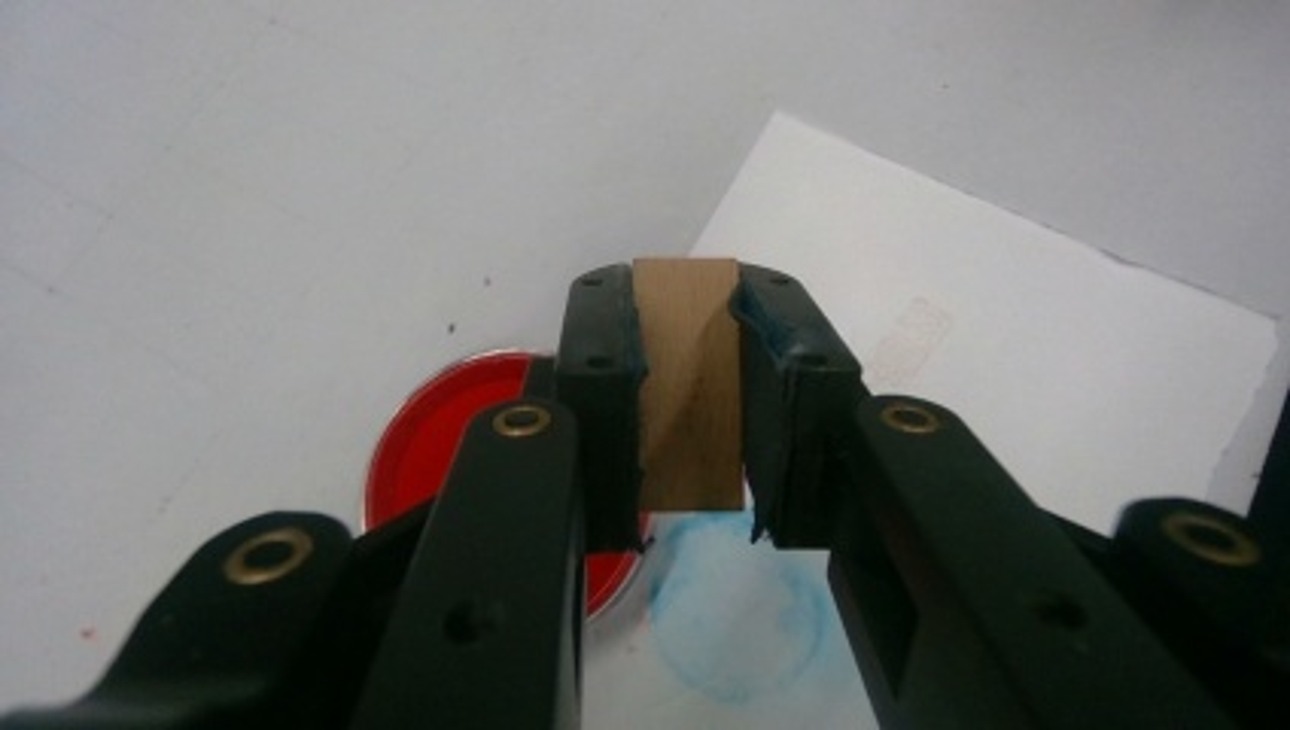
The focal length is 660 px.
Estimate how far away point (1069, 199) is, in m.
0.20
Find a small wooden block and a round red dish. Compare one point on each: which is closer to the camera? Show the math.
Small wooden block: at (692, 463), depth: about 10.2 cm
Round red dish: at (482, 381), depth: about 18.2 cm
Depths: 10.2 < 18.2
Closer: small wooden block
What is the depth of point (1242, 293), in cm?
18.5
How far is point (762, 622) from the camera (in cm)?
17.2
